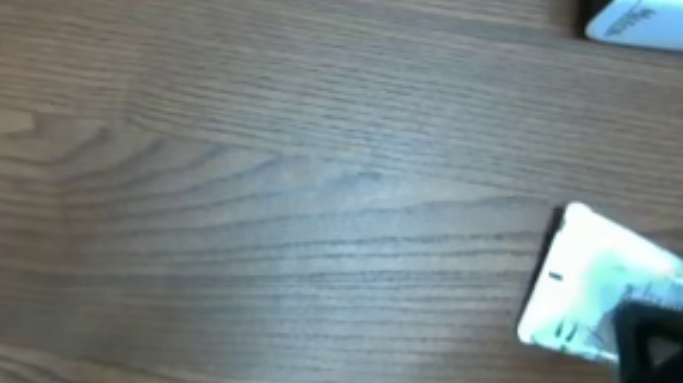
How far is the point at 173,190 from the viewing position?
40.6 centimetres

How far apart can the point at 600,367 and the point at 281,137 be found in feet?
0.680

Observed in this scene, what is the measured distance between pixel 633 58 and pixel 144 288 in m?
0.294

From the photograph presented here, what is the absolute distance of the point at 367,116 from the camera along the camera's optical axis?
0.428m

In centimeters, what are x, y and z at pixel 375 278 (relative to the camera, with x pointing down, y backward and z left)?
(4.6, -42.1, -1.6)

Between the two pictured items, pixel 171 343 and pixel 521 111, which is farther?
pixel 521 111

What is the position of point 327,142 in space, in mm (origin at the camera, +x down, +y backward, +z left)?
(-26, -423, 9)

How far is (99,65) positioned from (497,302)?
247 mm

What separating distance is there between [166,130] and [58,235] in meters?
0.080

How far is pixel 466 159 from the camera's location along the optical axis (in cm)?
43.5

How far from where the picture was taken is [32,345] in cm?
38.6

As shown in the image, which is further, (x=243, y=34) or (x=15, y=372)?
(x=243, y=34)

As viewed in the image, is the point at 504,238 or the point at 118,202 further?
the point at 504,238

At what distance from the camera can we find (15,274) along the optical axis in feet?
1.272

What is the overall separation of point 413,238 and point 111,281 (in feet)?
0.530

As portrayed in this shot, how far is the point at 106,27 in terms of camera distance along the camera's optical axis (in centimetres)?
40.7

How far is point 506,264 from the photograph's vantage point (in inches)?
17.10

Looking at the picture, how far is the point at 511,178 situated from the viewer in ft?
1.439

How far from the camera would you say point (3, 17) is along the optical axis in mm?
398

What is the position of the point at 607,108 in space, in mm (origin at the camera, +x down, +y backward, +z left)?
(-45, -451, -141)

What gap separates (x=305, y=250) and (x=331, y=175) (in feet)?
0.138
